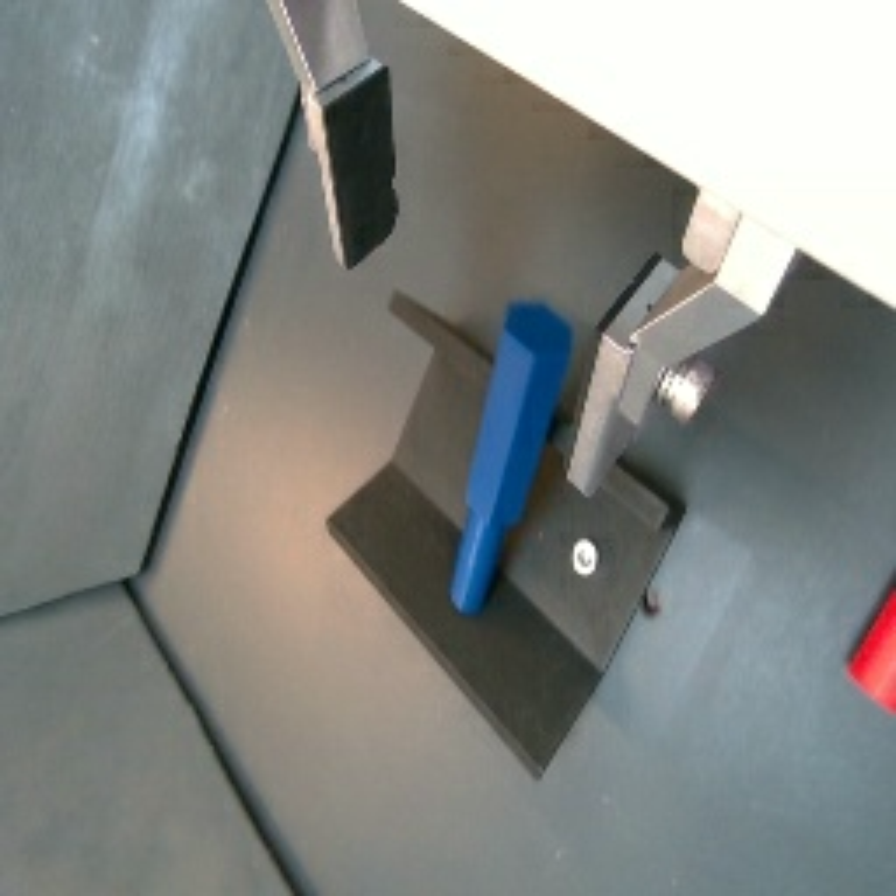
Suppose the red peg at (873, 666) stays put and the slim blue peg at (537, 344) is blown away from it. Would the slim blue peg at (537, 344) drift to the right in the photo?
No.

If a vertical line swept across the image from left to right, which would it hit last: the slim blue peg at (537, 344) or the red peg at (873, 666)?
The red peg.

